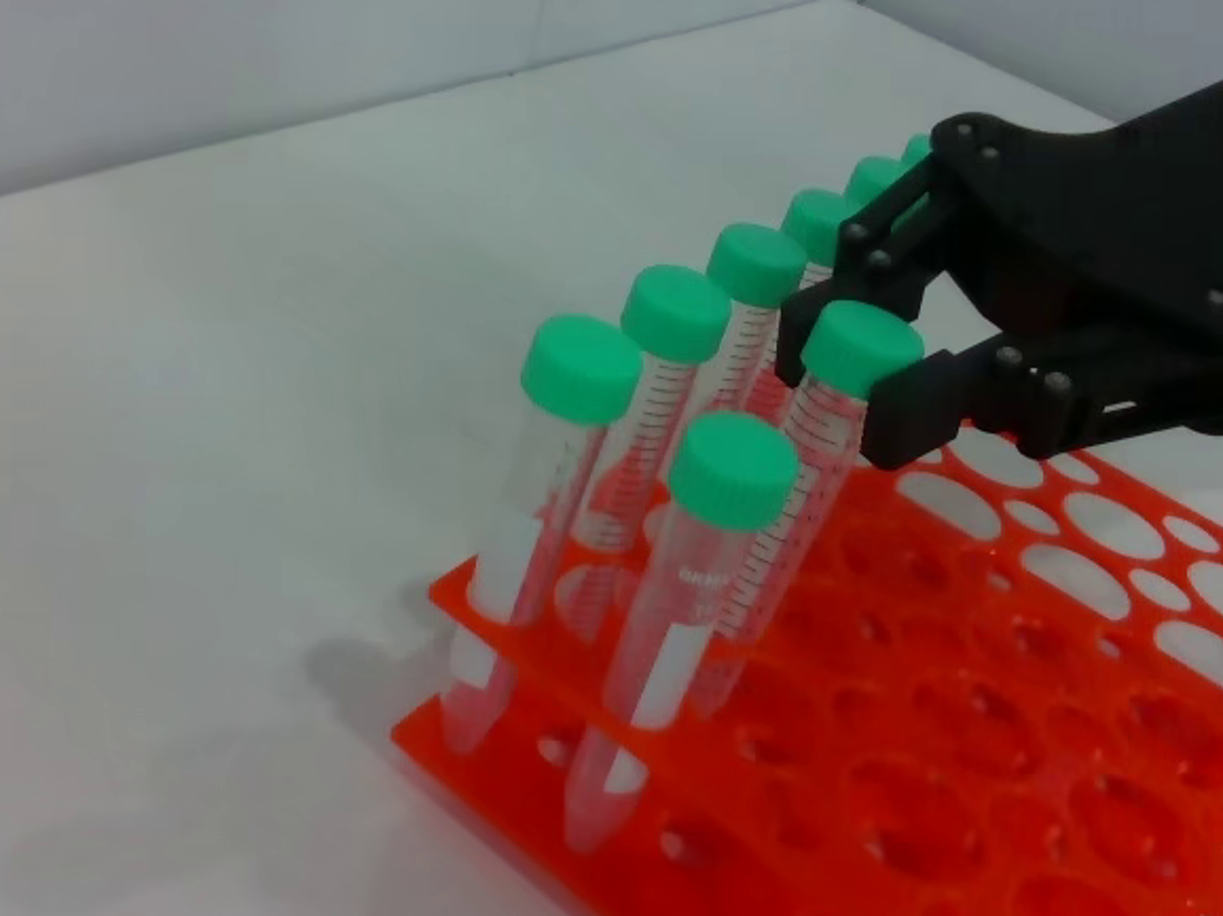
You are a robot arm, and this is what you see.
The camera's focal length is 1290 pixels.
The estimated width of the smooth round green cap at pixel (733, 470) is 0.7in.
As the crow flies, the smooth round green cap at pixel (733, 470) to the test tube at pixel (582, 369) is 1.3in.
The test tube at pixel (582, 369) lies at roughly 8.7in from the camera.
